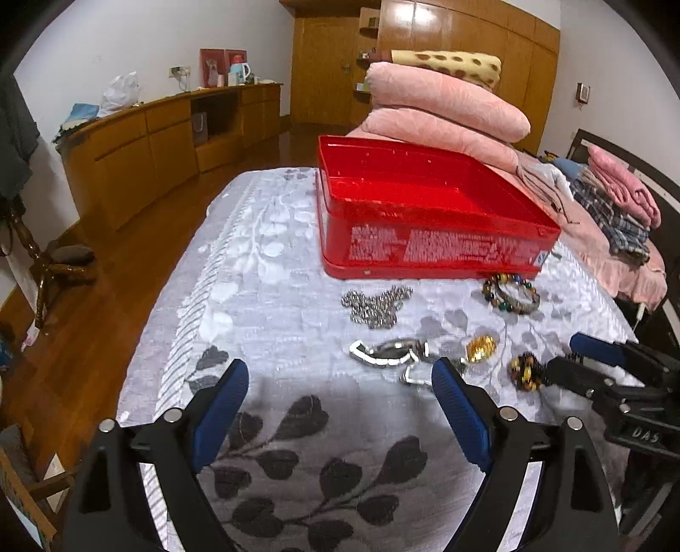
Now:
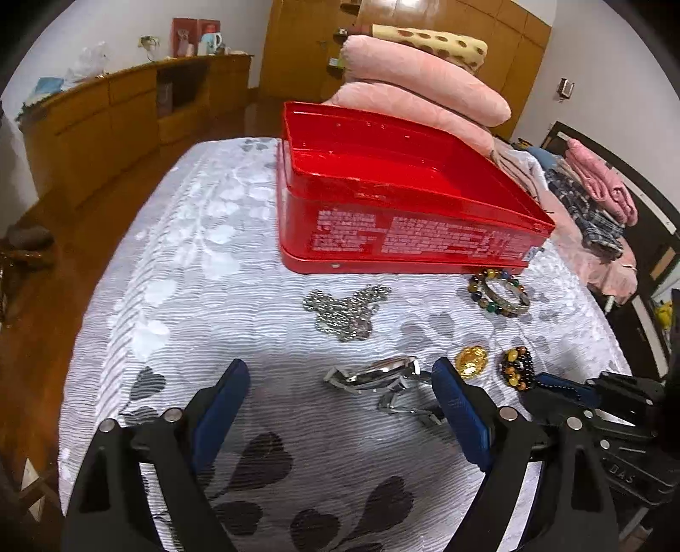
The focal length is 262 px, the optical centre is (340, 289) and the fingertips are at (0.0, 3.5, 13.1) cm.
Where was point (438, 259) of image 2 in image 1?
[454, 266]
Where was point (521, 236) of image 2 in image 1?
[528, 242]
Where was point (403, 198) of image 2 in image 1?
[417, 216]
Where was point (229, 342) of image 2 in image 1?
[282, 328]
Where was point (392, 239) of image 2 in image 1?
[412, 249]
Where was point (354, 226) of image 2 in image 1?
[380, 239]
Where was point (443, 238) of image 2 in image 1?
[454, 247]
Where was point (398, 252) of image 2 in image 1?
[418, 259]
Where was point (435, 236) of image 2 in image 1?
[448, 245]
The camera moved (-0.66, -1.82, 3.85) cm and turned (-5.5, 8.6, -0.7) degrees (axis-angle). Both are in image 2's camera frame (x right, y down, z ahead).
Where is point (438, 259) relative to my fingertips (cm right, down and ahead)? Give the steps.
Same point in image 1: (454, 266)
Lens distortion: too large to triangulate
Depth: about 18.1 cm
Right of the camera: about 7.2 cm
Down from the camera: about -2.2 cm
From the fingertips = (right, down, depth) - fingertips = (7.2, -2.2, 18.1) - (0.0, 3.5, 13.1) = (7.2, -5.7, 5.0) cm
Would the fingertips close on that exact spot? no
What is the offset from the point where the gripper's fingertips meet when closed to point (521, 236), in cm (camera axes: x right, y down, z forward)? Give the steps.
Same point in image 1: (528, 242)
Lens distortion: too large to triangulate
Depth: about 18.0 cm
Right of the camera: about 15.4 cm
Down from the camera: about -4.5 cm
From the fingertips = (right, down, depth) - fingertips = (15.4, -4.5, 18.0) - (0.0, 3.5, 13.1) = (15.4, -8.0, 4.9) cm
Would the fingertips close on that exact spot? no
